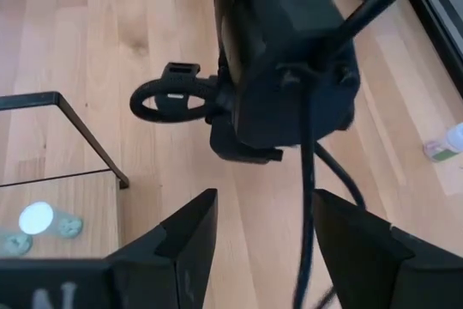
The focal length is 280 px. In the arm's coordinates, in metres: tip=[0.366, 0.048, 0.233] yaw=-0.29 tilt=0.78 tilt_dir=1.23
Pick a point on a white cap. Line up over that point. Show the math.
White cap: pixel (37, 214)
Going straight down, the gripper lands at: (236, 253)
Gap right in the image ≈ -0.171 m
Gap up in the image ≈ 0.020 m
Image right, in the arm's axes = (cos(yaw), sin(yaw)) = (cos(-0.29), sin(-0.29)) = (0.958, -0.286)
Image up, in the arm's axes = (-sin(yaw), cos(yaw)) = (0.286, 0.958)
Move = gap right × image right + gap up × image up = -0.171 × (0.958, -0.286) + 0.020 × (0.286, 0.958) = (-0.158, 0.068) m
Goal = tip + move = (0.366, 0.048) + (-0.158, 0.068) = (0.208, 0.116) m
Length of the move = √((-0.158)² + 0.068²) = 0.172 m
Already lined up (within 0.02 m)? 0.172 ≥ 0.02, so no
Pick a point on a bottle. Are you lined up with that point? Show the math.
Bottle: pixel (462, 138)
Going straight down, the gripper lands at: (236, 253)
Gap right in the image ≈ 0.283 m
Gap up in the image ≈ 0.133 m
Image right, in the arm's axes = (cos(yaw), sin(yaw)) = (cos(-0.29), sin(-0.29)) = (0.958, -0.286)
Image up, in the arm's axes = (-sin(yaw), cos(yaw)) = (0.286, 0.958)
Move = gap right × image right + gap up × image up = 0.283 × (0.958, -0.286) + 0.133 × (0.286, 0.958) = (0.309, 0.046) m
Goal = tip + move = (0.366, 0.048) + (0.309, 0.046) = (0.675, 0.094) m
Length of the move = √(0.309² + 0.046²) = 0.312 m
Lined up (within 0.02 m)? 0.312 ≥ 0.02, so no
